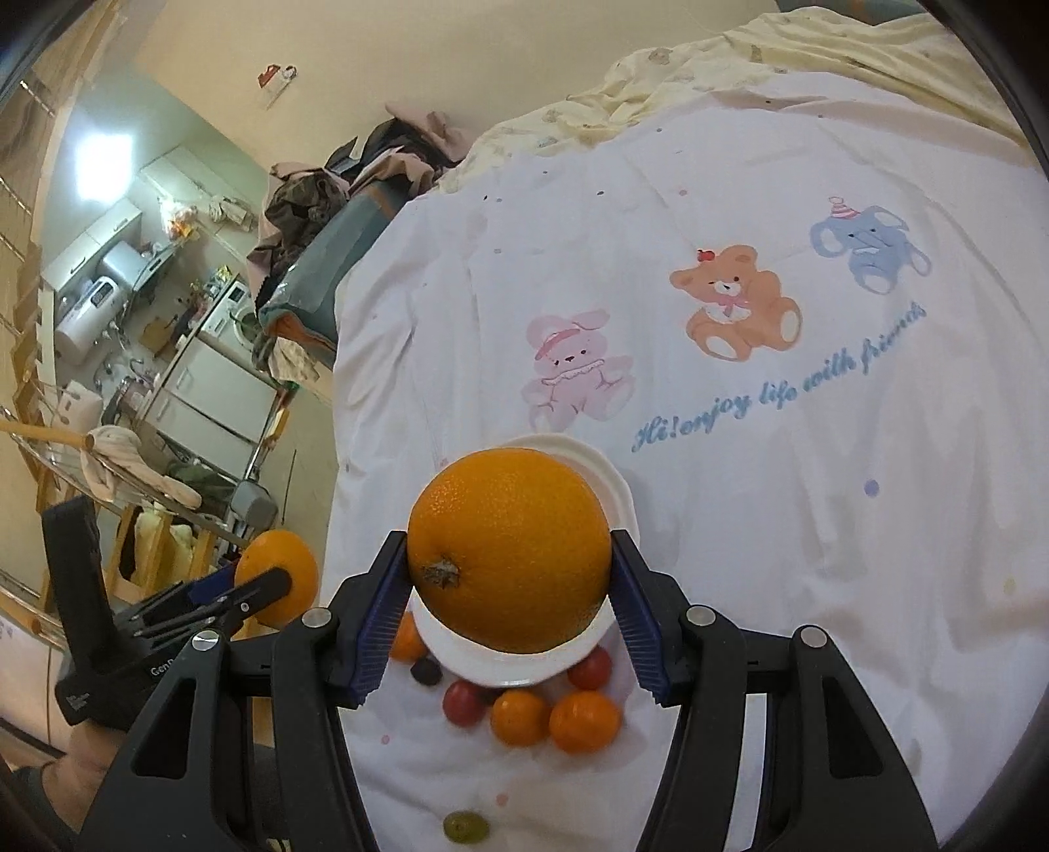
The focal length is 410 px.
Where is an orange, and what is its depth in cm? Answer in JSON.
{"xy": [508, 531], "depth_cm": 9.2}
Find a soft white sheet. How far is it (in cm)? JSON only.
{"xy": [799, 477], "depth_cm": 20.8}
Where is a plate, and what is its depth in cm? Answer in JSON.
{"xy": [486, 666], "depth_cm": 25.2}
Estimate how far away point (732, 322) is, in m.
0.288
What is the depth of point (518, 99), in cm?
105.8
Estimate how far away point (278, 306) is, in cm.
50.4
